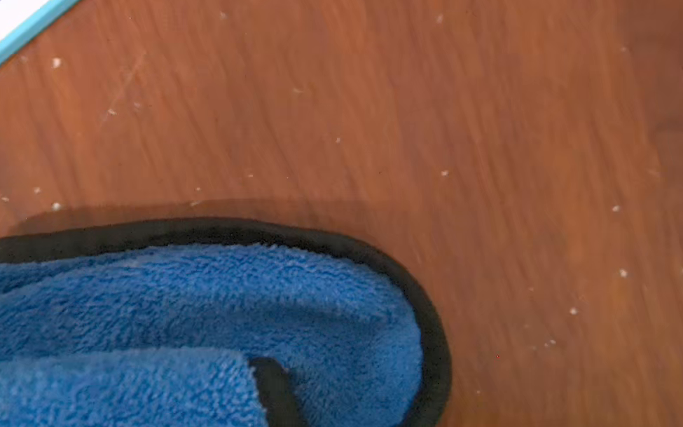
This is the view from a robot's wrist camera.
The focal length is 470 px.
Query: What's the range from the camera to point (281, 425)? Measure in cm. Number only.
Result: 10.7
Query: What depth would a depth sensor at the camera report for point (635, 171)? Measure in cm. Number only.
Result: 14.0
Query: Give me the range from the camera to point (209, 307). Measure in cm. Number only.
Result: 12.3
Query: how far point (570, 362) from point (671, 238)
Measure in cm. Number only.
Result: 4.3
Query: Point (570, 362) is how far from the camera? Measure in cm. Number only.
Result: 13.4
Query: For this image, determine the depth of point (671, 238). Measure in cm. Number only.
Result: 13.7
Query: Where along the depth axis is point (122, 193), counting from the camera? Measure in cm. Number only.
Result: 14.7
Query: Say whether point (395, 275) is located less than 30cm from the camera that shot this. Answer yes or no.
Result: Yes
